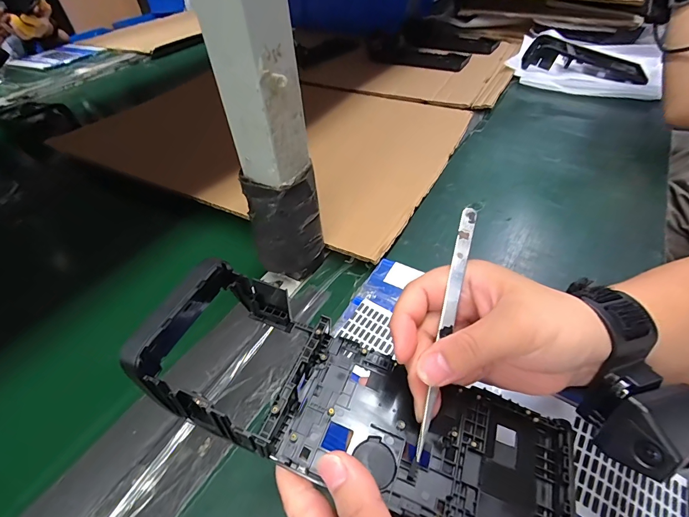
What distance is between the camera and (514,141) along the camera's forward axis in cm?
55.8

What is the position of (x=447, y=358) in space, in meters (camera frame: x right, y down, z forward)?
(0.049, 0.048, 0.174)

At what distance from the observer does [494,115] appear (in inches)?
24.14

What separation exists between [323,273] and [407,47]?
0.70 meters

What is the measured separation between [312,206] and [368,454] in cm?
20.4

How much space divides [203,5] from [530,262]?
1.170ft

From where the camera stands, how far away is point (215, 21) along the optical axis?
8.43 inches

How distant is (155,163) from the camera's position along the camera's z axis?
485 millimetres

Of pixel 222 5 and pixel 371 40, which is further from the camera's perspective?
pixel 371 40

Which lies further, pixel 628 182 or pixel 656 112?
pixel 656 112

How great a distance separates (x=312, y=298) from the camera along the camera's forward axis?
1.156ft

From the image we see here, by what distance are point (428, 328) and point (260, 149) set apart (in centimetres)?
17.2

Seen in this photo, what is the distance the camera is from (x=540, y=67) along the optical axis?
0.70m

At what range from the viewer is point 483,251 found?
389 mm

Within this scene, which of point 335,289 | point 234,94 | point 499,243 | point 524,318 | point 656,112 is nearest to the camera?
point 524,318

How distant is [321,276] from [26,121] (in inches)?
25.94

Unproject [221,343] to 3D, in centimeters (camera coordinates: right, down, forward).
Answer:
(-11.1, 7.7, 32.8)

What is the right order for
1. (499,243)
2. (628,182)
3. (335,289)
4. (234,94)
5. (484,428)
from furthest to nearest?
(628,182) > (499,243) > (335,289) > (234,94) > (484,428)

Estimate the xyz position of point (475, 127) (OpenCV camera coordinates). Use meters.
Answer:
(0.210, -0.210, 0.583)

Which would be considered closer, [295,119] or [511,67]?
[295,119]

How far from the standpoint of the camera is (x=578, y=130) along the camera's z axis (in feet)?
1.88

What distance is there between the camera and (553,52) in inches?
27.32

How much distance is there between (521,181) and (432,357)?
0.40 m
